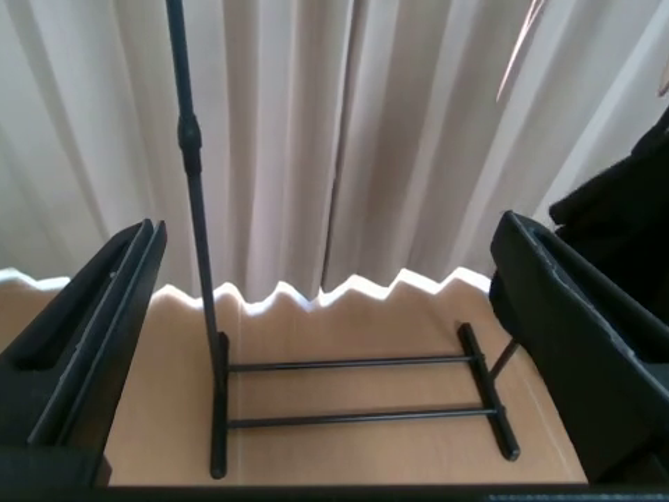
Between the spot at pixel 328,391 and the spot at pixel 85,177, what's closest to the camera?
The spot at pixel 85,177

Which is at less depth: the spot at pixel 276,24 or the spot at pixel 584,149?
The spot at pixel 276,24

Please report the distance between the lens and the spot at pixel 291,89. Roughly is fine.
1019 millimeters

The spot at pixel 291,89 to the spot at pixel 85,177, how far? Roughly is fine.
557 millimeters

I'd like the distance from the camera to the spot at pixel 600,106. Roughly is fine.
1171 millimeters

